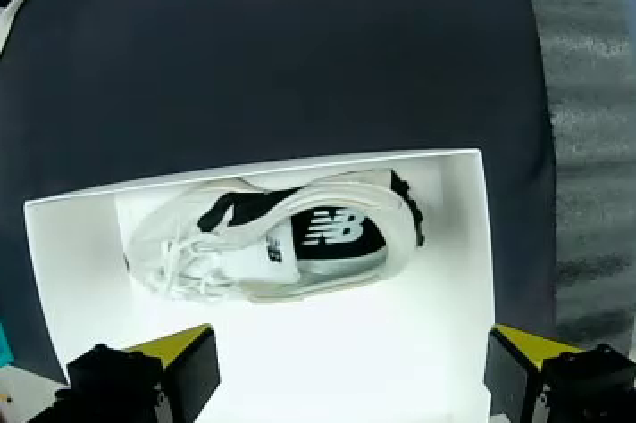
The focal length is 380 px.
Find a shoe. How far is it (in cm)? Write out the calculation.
Position in the image: (233, 238)
Endpoints: (270, 191), (277, 299)
Span in pixels = √((277 - 270)² + (299 - 191)²) = 108 px
Actual span ≈ 8.8 cm
Distance = focal length · actual span / span in pixels = 380 · 8.8 / 108 = 31.0 cm
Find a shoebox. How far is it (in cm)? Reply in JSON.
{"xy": [347, 404], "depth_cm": 37.9}
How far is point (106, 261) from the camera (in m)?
0.35
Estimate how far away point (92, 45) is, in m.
0.37
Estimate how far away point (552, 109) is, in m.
0.33
